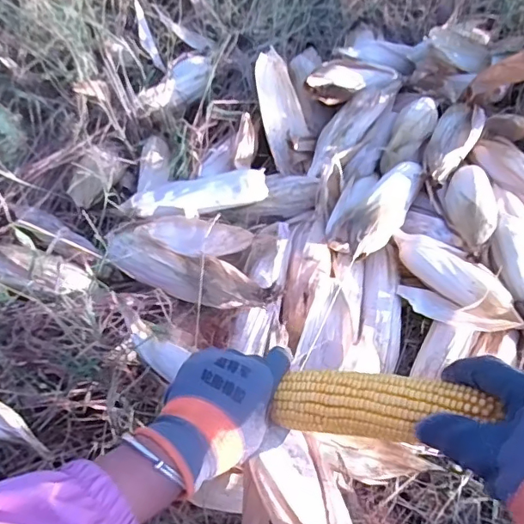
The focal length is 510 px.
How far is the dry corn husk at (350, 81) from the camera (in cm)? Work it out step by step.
Endpoints: (315, 98), (388, 67)
True size ≈ 14.9 cm
Size in the image = √((388 − 315)² + (98 − 67)²) = 79 px
Depth = focal length × true size / size in the image = 510 × 14.9 / 79 = 96.2 cm
